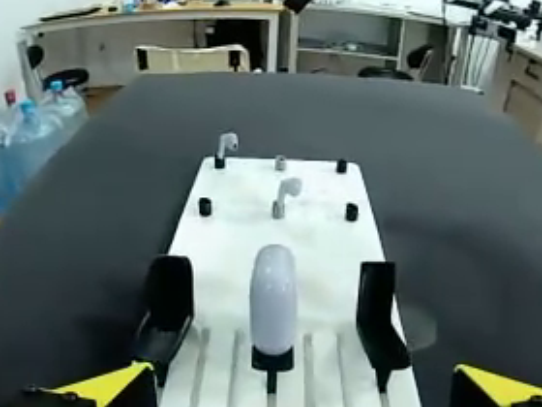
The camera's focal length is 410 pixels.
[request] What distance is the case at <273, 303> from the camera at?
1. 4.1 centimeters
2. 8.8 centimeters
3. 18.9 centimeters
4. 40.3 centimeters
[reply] 3.
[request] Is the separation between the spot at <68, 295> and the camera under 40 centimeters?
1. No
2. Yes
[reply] 2.
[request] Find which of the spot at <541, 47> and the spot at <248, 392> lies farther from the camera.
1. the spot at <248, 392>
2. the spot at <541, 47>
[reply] 2.
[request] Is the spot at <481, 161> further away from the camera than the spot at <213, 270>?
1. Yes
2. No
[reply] 1.
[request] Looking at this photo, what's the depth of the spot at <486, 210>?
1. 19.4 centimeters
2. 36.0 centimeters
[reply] 2.
